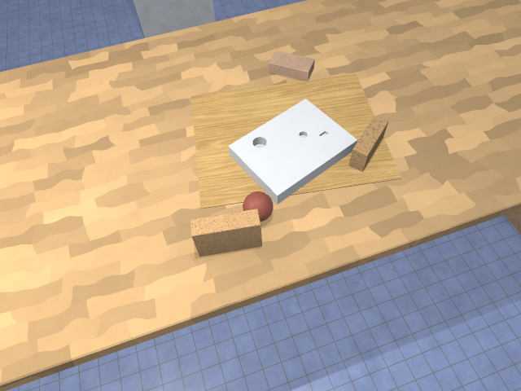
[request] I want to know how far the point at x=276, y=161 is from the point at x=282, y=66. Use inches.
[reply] 9 in.
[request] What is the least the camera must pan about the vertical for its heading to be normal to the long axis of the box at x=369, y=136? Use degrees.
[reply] 58°.
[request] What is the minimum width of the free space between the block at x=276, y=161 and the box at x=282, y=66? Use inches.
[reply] 3 in.
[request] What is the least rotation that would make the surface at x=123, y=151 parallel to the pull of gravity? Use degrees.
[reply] 90°.
